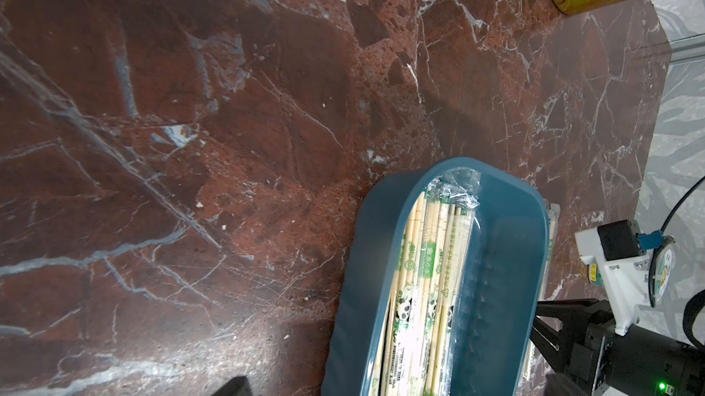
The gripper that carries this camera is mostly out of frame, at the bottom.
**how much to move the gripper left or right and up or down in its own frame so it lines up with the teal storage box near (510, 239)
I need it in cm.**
Shift 10.2cm right and 4.2cm down.

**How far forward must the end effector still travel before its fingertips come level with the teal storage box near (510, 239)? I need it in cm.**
Approx. 16.6cm.

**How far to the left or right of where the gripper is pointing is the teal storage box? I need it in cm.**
10.2cm right, approximately.

